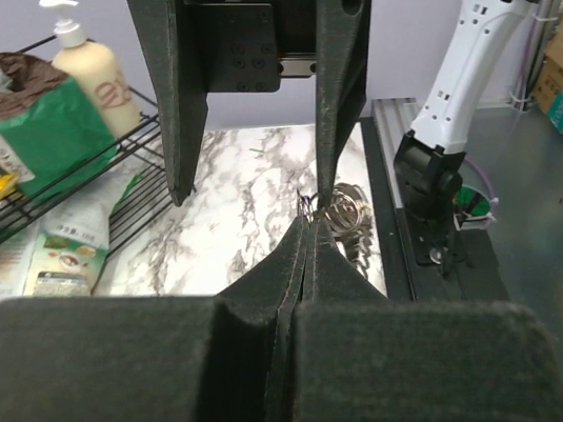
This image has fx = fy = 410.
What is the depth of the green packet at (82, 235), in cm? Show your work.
Real size ≈ 9.1 cm
Opposite edges: (42, 219), (108, 246)
Apparent size = √((108 - 42)² + (246 - 219)²) = 71 px
Depth = focal length × real size / apparent size = 410 × 9.1 / 71 = 52.5 cm
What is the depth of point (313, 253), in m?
0.106
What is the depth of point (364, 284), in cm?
8.6
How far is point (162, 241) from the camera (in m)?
0.634
